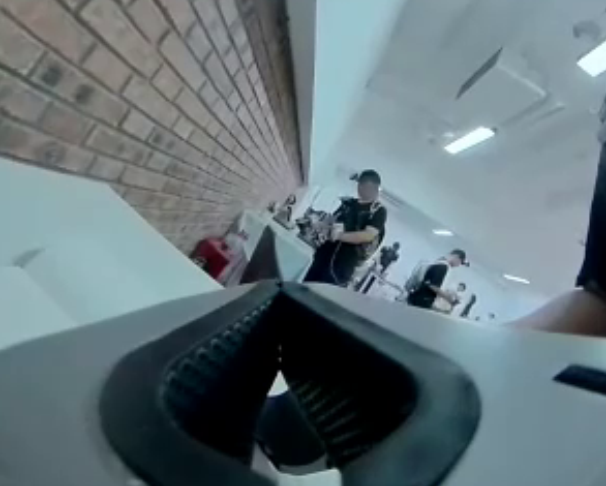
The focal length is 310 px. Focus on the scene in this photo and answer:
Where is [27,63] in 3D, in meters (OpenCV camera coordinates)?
(-0.377, -0.213, 0.281)

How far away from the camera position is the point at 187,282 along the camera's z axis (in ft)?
1.767

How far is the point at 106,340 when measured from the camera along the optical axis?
7.6cm

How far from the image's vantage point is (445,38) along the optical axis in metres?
2.628

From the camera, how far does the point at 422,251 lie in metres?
6.610

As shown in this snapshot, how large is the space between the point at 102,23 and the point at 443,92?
4.147 meters

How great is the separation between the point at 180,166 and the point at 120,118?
401 mm

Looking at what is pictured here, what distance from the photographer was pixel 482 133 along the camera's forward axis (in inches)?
138.44

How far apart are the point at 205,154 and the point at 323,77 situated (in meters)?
0.655

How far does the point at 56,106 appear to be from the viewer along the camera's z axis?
0.379 m

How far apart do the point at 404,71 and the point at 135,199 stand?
386.7 cm

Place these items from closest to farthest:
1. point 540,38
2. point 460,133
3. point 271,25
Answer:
point 271,25 → point 540,38 → point 460,133

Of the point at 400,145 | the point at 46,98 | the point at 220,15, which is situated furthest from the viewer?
the point at 400,145

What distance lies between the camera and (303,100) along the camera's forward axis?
58.41 inches

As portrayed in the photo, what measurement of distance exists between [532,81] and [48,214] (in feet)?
10.789

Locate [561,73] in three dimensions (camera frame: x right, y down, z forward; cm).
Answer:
(246.5, -133.6, 218.1)

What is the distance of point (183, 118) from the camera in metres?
0.749

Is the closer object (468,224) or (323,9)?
(323,9)

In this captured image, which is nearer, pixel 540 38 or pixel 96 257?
pixel 96 257

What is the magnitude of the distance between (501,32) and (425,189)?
143.29 inches

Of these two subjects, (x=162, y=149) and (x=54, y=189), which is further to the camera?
(x=162, y=149)

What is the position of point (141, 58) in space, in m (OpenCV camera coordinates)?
(-0.308, -0.329, 0.467)

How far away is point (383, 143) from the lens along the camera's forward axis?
5.391 meters
